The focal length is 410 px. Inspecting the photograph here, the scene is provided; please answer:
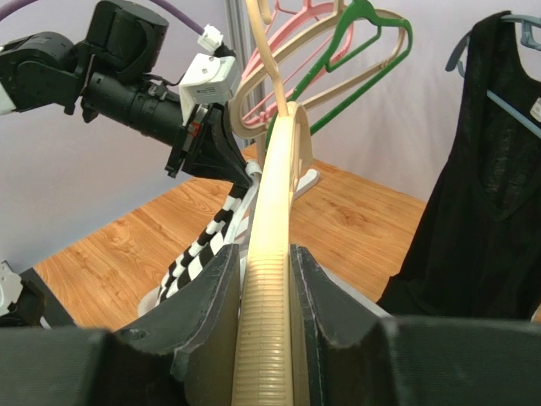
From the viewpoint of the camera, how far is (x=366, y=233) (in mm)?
874

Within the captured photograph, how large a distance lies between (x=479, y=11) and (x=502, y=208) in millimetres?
384

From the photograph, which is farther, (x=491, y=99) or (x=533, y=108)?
(x=491, y=99)

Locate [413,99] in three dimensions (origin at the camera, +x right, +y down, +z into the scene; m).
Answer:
(0.289, -0.210, 0.842)

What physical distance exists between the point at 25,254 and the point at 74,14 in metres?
0.531

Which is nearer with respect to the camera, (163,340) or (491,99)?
(163,340)

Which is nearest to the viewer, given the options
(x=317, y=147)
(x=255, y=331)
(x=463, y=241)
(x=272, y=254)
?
(x=255, y=331)

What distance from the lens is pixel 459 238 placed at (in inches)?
22.01

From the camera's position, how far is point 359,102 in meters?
0.943

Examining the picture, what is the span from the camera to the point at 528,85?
436 mm

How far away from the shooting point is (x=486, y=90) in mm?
504

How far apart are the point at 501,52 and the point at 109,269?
77.2 centimetres

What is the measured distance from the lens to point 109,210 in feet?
3.355

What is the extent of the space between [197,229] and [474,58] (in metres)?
0.636

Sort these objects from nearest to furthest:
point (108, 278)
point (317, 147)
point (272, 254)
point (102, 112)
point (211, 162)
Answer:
point (272, 254) < point (102, 112) < point (211, 162) < point (108, 278) < point (317, 147)

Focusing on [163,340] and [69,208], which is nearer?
[163,340]

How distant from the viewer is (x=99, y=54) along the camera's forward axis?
40.1 cm

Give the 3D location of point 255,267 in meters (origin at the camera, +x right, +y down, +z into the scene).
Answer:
(-0.005, 0.021, 0.133)

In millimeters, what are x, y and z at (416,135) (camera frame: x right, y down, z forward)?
(310, -142, 879)

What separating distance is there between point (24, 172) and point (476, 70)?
0.850m

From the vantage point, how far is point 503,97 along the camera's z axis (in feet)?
1.578

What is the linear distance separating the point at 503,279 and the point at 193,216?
68.1 cm

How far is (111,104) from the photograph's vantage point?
42.5cm
